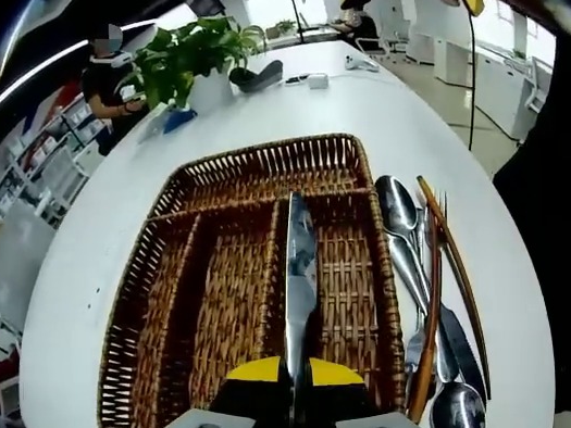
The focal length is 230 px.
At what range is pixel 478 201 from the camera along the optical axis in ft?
0.677

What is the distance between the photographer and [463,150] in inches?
10.60

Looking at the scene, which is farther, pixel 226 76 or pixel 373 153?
pixel 226 76

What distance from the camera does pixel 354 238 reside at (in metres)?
0.210

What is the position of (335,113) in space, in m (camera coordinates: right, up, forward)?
(0.092, 0.196, 0.407)

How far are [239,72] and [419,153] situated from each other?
58.5cm

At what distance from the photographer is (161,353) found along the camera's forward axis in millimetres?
137

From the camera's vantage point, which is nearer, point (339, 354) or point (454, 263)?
point (339, 354)

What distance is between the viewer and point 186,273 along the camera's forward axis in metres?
0.193

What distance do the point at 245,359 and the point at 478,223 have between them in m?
0.273

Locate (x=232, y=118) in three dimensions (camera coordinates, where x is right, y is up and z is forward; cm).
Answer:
(-12.9, 23.3, 51.4)

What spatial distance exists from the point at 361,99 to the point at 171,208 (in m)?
0.424

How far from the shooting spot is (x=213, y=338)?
0.178 metres

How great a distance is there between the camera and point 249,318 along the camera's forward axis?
0.183 metres

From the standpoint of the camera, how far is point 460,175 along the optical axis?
0.239 meters

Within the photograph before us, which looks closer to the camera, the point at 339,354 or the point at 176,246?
the point at 339,354

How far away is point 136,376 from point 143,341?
0.042 m

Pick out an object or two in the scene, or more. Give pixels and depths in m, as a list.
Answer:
- knife [299,281]: 0.133 m
- wicker tray [221,291]: 0.210 m
